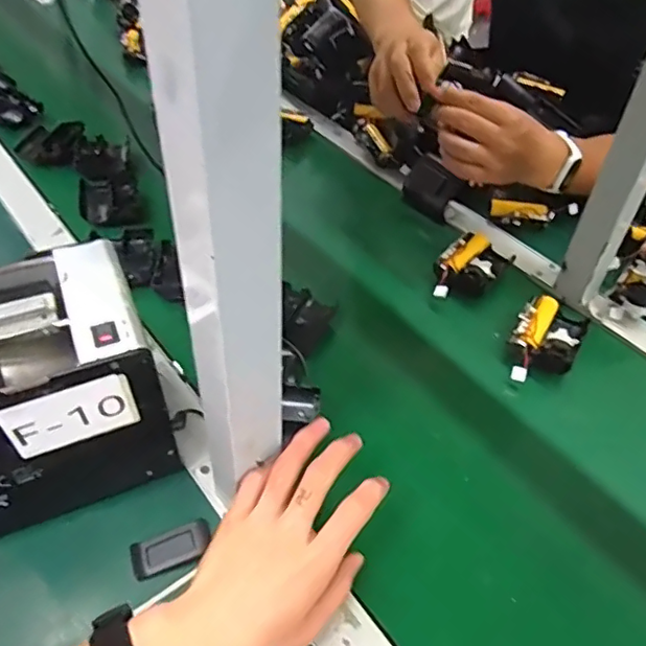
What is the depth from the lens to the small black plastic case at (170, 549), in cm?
42.8
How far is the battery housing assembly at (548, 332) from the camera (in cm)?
59.8
